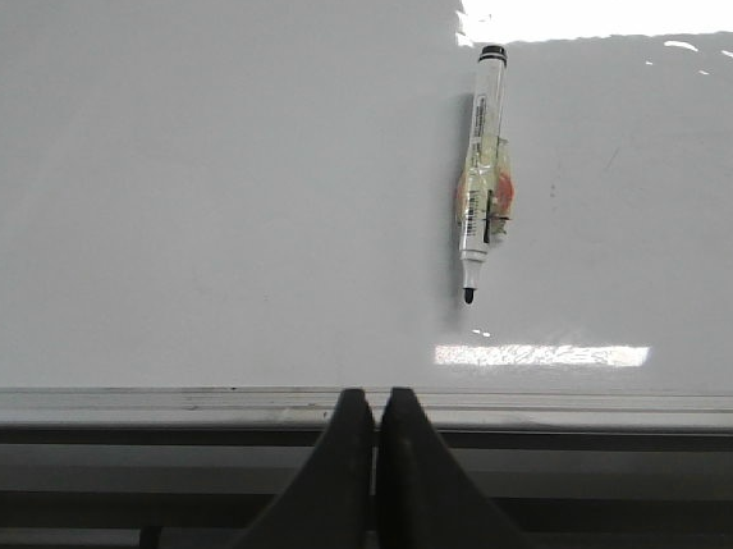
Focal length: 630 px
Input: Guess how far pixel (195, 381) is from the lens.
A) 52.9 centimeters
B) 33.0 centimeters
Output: B)
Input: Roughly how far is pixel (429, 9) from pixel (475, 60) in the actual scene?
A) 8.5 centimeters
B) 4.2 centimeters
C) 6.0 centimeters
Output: B)
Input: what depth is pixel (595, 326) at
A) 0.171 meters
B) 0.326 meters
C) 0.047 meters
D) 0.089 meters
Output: B)
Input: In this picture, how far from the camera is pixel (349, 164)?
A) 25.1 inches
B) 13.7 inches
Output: B)
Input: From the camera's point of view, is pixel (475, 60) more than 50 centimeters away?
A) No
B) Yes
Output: A)
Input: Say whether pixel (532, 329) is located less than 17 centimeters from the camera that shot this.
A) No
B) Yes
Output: A)
